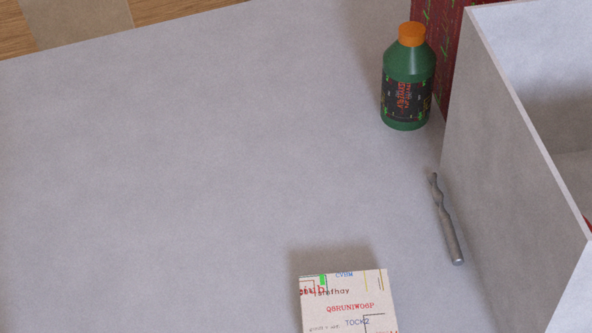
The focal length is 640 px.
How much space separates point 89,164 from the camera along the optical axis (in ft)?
2.564

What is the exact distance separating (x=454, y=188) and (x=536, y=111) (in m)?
0.119

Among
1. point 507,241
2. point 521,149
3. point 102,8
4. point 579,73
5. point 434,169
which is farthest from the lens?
point 102,8

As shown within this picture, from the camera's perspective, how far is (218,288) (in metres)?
0.653

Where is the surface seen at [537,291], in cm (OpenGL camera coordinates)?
(18.7, -9.6, -49.7)

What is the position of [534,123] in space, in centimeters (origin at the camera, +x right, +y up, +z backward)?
(25.8, 4.7, -69.6)

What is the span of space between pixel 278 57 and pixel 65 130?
11.81 inches

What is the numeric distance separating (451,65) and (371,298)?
292mm

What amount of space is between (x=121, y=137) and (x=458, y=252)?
43.4cm

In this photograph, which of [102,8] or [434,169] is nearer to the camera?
[434,169]

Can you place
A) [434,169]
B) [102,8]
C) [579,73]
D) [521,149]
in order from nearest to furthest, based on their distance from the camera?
[521,149] < [579,73] < [434,169] < [102,8]

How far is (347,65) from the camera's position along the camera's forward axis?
875 mm

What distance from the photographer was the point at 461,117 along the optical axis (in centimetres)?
62.9

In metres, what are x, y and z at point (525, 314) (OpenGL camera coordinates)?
(0.189, -0.122, -0.529)

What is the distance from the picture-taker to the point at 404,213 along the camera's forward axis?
0.702 metres

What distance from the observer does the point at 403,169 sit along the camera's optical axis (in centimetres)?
74.4

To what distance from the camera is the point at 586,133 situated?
2.362 ft

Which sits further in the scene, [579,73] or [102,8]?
[102,8]

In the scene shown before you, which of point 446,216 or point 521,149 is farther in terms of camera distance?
point 446,216

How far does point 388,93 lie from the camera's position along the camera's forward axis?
756 mm

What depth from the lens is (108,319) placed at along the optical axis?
25.07 inches

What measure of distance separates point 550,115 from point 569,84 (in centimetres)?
4.3

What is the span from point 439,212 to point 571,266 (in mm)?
260
